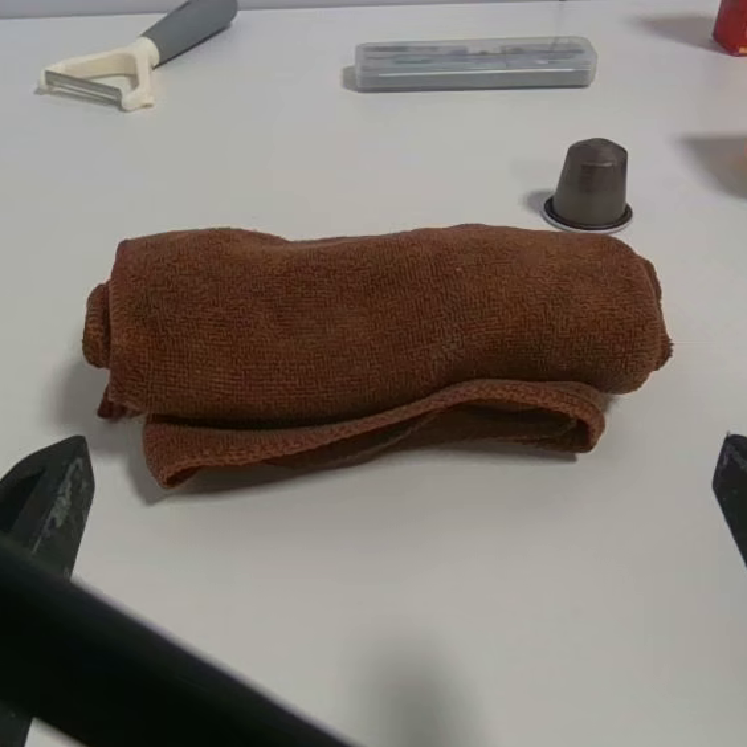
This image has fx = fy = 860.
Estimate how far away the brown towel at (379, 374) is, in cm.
24.9
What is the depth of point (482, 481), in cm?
24.5
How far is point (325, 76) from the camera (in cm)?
47.1
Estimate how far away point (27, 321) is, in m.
0.309
